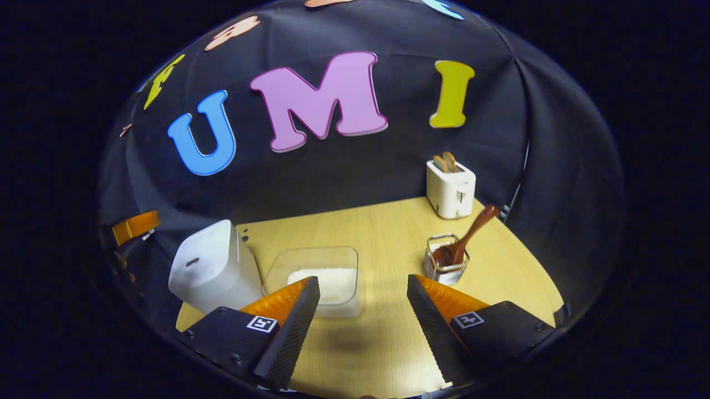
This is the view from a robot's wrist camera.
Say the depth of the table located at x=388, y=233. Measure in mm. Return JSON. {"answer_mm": 547}
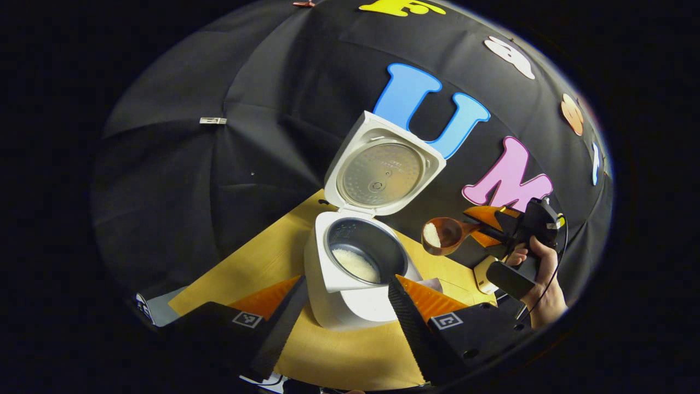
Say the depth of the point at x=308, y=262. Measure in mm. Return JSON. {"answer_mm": 334}
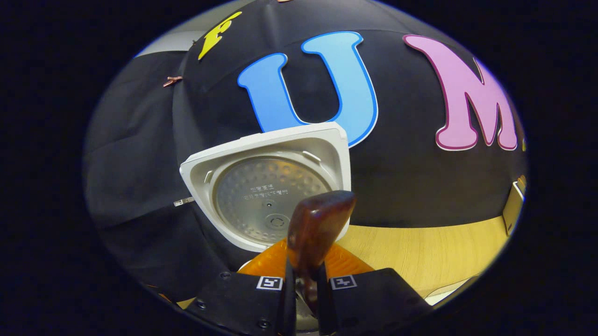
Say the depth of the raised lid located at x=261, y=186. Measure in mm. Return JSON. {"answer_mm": 184}
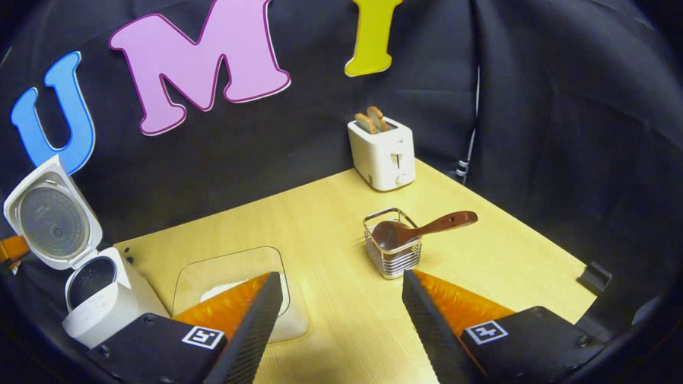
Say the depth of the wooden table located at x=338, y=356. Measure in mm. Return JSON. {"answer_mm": 280}
